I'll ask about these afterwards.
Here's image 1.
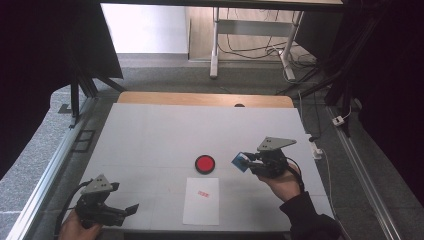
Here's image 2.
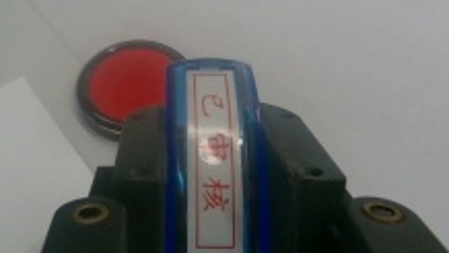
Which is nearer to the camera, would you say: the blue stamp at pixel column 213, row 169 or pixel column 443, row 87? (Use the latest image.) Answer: the blue stamp at pixel column 213, row 169
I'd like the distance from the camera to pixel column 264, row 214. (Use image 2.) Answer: 8.9 cm
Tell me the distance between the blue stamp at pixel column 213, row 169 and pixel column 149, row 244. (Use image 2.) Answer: 2.0 cm
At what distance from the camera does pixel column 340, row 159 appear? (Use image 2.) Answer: 24.9 cm
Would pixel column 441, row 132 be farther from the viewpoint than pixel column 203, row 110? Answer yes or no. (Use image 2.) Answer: yes
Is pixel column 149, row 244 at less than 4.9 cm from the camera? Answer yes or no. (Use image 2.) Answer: no
